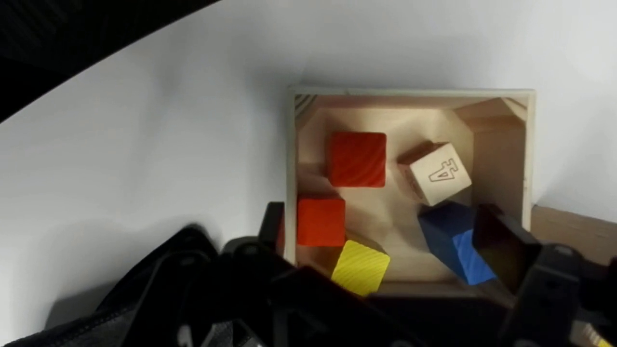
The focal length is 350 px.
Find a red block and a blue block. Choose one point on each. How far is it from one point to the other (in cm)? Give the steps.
Red block: at (356, 148), depth ≈ 20.3 cm
Blue block: at (446, 223), depth ≈ 22.1 cm
Offset in the image plane ≈ 7.4 cm
Depth offset = 22.1 − 20.3 = 1.8 cm
Straight-line distance = √(offset in the image plane² + depth offset²) = √(7.4² + 1.8²) = 7.6 cm
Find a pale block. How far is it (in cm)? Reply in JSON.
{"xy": [431, 166], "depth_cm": 22.1}
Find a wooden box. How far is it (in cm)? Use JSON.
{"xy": [478, 119], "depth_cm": 22.9}
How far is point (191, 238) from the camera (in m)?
0.247
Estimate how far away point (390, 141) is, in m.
0.249
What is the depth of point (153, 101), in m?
0.245
